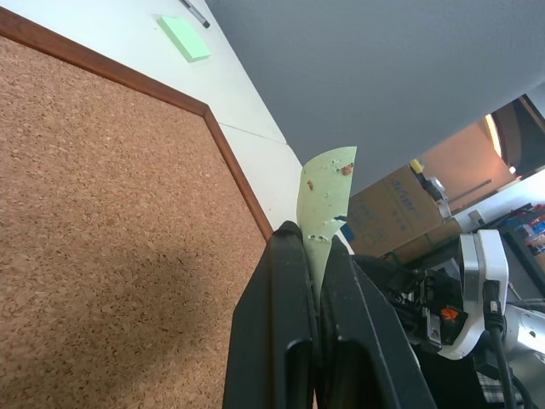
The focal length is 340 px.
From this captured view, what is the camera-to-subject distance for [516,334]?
0.27 metres

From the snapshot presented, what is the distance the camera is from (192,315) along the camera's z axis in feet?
0.51

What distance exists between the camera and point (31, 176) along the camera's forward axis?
124 mm

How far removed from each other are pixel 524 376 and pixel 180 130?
327 mm

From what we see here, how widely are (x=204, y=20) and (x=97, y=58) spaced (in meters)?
0.36

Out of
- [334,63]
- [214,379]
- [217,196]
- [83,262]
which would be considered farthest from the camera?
[334,63]

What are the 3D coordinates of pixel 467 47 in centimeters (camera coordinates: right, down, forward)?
(38.3, -31.5, 64.9)

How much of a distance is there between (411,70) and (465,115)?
0.19 m

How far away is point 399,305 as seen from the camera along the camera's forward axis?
0.879 feet

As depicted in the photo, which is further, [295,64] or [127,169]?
[295,64]

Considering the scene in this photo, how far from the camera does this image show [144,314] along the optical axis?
0.441 ft

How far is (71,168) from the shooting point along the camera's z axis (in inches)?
5.55

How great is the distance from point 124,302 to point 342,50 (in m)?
0.68

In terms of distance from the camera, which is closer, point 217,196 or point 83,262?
point 83,262

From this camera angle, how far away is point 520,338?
27.1 cm

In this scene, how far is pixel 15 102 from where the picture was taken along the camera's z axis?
5.33 inches

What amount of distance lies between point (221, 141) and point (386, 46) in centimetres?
53.1

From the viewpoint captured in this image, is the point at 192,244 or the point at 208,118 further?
the point at 208,118

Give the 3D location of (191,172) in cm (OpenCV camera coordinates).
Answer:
(-5.3, -2.3, 22.1)

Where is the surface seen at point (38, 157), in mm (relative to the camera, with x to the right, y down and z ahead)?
(-92, -20, 131)

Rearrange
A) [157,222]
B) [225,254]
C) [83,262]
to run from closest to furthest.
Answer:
1. [83,262]
2. [157,222]
3. [225,254]

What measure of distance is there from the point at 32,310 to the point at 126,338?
0.03 metres

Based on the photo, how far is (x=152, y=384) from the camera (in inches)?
4.80
